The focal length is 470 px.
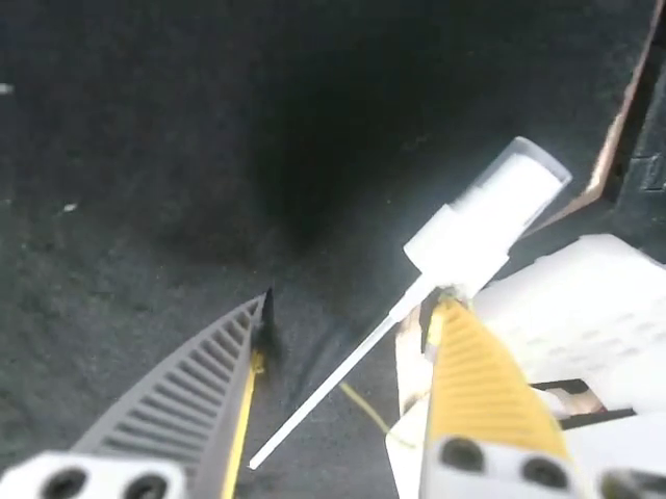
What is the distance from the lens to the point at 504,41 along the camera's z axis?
4.87 inches

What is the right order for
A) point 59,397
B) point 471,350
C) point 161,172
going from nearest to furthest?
point 471,350 < point 161,172 < point 59,397

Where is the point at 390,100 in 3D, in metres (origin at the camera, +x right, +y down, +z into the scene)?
(0.019, -0.039, 0.130)

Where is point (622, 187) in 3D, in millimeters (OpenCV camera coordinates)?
(92, -17, 145)

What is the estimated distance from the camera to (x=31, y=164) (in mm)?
132

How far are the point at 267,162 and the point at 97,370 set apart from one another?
3.91 inches

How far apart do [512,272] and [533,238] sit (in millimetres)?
13

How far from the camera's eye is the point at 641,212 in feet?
0.490

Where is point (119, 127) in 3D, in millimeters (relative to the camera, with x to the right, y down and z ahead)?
(-55, -32, 128)

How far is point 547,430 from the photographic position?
0.084m

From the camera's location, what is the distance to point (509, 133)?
135 mm

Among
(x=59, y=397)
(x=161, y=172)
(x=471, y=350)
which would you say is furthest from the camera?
(x=59, y=397)

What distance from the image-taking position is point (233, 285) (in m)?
0.154

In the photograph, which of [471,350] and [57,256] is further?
[57,256]

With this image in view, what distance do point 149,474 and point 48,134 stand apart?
0.098 metres

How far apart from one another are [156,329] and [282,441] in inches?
2.83

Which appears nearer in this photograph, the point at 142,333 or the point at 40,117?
the point at 40,117

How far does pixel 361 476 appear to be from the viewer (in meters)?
0.204

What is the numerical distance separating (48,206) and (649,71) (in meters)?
0.173

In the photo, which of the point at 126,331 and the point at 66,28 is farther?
the point at 126,331

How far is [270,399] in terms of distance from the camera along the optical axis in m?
0.181

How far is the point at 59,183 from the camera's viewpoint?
0.135 meters

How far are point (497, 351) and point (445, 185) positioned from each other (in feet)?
0.180
